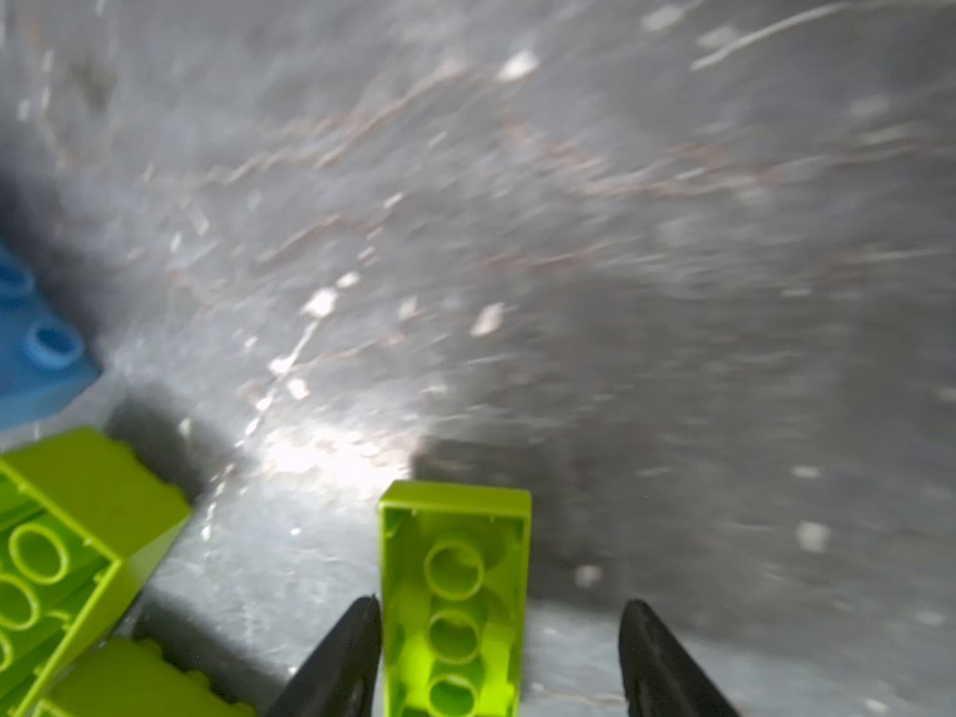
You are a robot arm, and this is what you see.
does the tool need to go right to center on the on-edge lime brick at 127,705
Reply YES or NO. NO
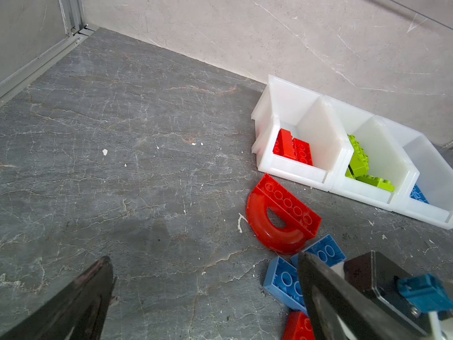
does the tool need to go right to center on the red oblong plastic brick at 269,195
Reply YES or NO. YES
